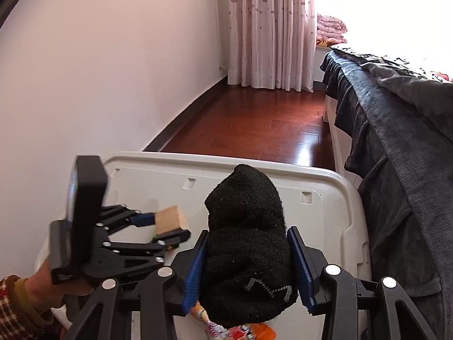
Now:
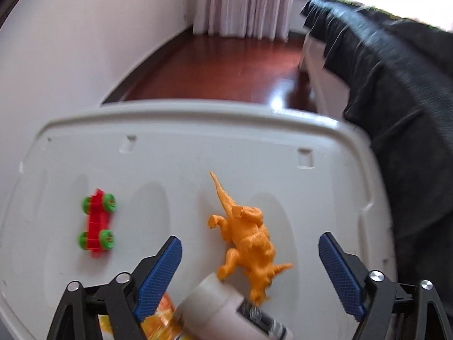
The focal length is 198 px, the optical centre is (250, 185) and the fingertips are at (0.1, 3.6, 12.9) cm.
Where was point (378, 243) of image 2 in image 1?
[354, 253]
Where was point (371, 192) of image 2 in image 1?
[352, 218]
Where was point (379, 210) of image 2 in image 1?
[357, 230]
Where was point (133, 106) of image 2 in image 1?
[189, 156]
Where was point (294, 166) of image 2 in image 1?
[297, 203]
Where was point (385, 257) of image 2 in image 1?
[360, 262]
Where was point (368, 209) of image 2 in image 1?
[348, 229]
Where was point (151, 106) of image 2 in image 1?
[204, 158]
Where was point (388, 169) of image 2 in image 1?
[370, 203]
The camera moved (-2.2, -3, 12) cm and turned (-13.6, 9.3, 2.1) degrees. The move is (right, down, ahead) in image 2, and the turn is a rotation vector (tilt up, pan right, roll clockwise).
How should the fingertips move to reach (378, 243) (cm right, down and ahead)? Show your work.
Same point in image 1: (354, 253)
Lens distortion: too large to triangulate
Depth ~ 16.9 cm
Right of the camera ~ 13.6 cm
Down from the camera ~ 6.1 cm
Offset = (right, down, depth) - fingertips = (13.6, 6.1, 16.9) - (0.1, 3.6, 12.9) = (13.5, 2.5, 4.0) cm
Between the fingers? no
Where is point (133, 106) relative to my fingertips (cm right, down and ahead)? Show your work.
Same point in image 1: (189, 156)
Lens distortion: too large to triangulate
Depth ~ 24.4 cm
Right of the camera ~ -17.8 cm
Down from the camera ~ -12.0 cm
Offset = (right, down, depth) - fingertips = (-17.8, -12.0, 24.4) - (0.1, 3.6, 12.9) = (-17.9, -15.6, 11.5) cm
Between the fingers? no
